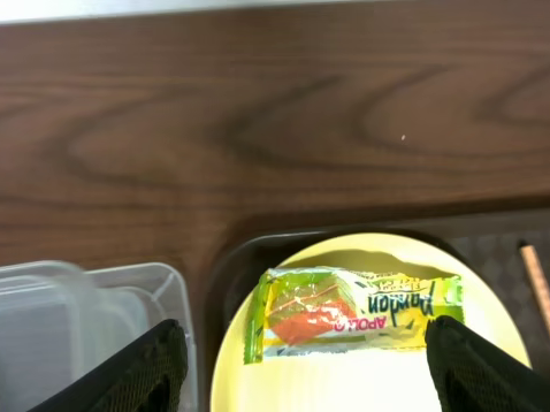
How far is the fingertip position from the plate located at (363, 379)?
It's 6.2 inches.

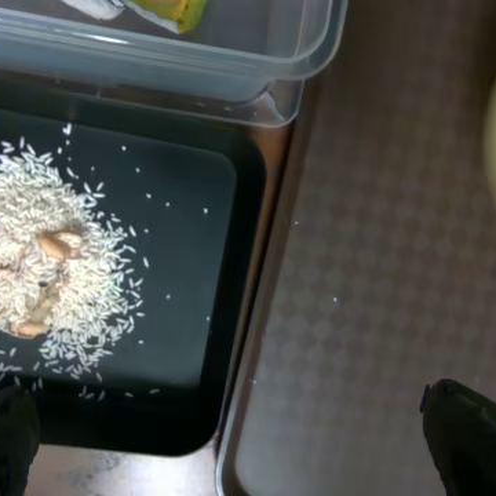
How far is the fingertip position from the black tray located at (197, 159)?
It's 7.9 inches.

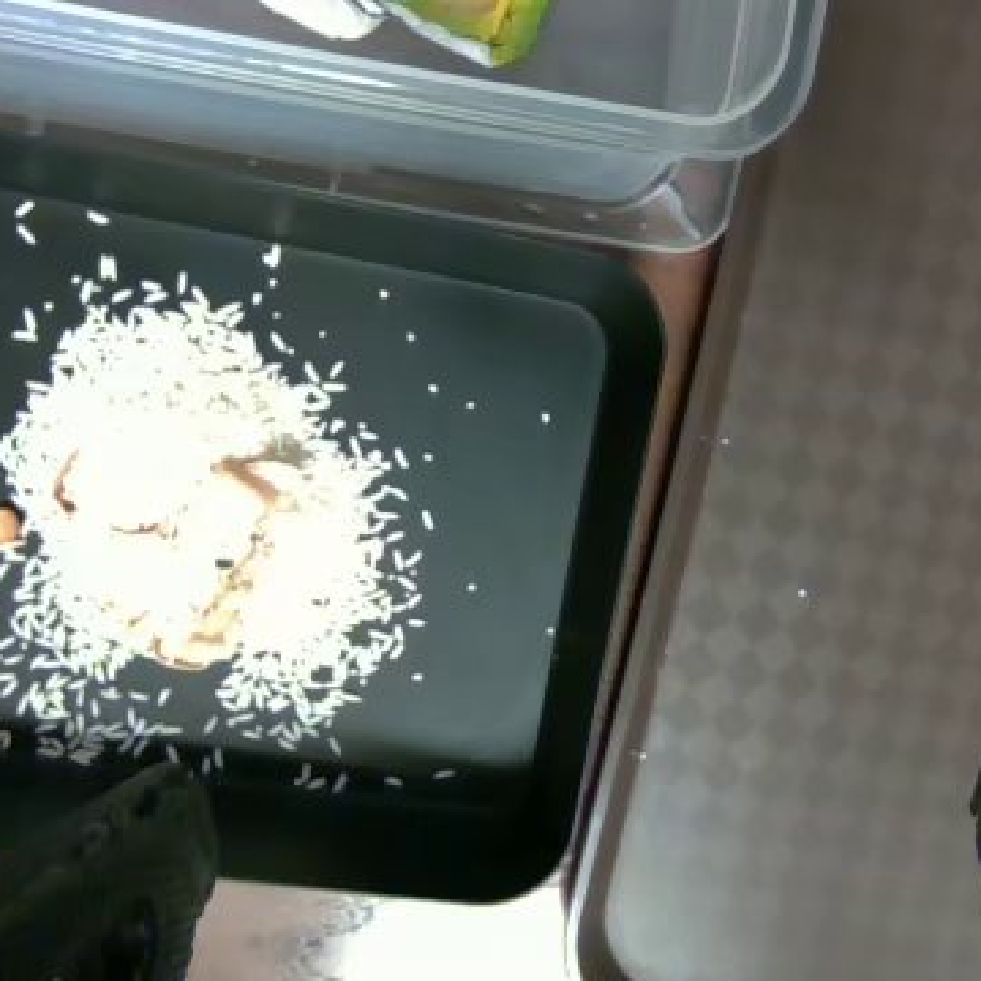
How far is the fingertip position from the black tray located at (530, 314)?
It's 7.9 inches.

